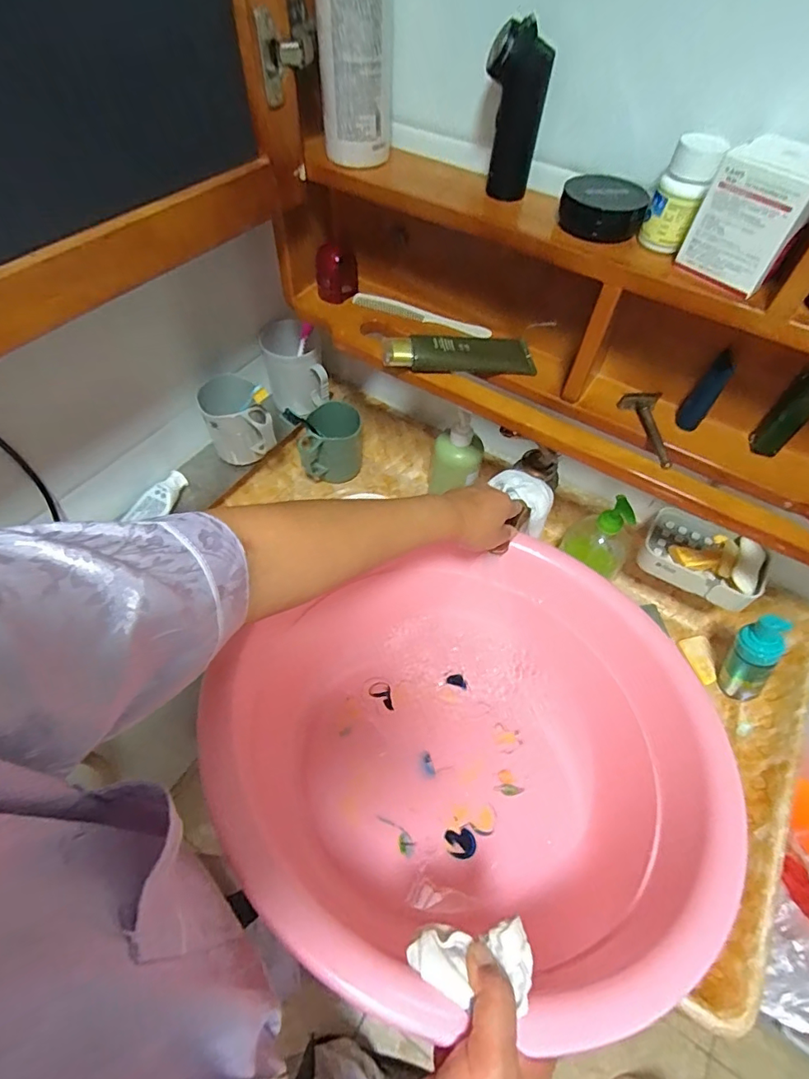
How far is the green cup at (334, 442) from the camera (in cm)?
80.4
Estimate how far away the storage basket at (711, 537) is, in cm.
62.9
